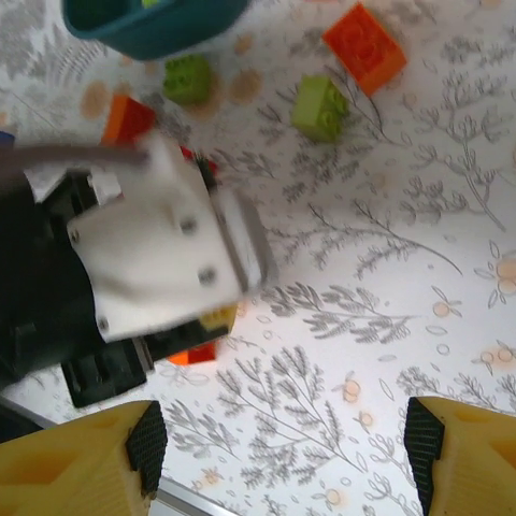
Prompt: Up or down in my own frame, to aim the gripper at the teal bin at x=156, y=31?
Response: Up.

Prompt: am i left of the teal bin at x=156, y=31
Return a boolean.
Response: False

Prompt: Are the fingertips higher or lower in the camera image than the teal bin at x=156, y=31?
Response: Lower.

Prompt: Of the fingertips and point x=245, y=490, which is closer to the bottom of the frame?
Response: Point x=245, y=490.

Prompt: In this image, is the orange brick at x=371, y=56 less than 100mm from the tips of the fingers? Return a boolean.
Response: False

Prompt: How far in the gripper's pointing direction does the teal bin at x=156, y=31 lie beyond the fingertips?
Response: Approximately 12.1in.

